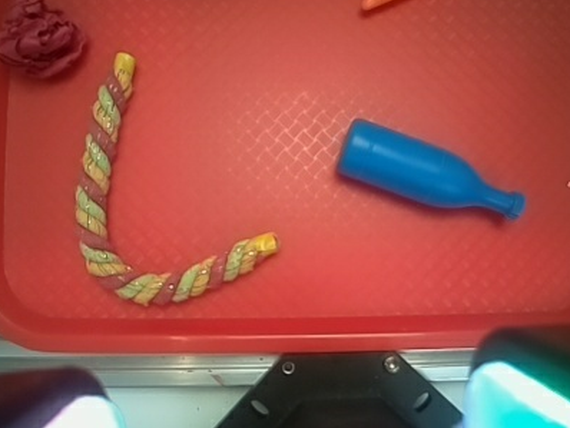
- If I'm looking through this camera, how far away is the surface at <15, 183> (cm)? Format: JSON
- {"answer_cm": 28.2}
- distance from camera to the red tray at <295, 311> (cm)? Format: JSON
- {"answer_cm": 27.1}
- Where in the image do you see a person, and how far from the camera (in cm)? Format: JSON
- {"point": null, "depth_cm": null}
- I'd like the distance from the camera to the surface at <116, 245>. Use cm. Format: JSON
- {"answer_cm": 27.7}
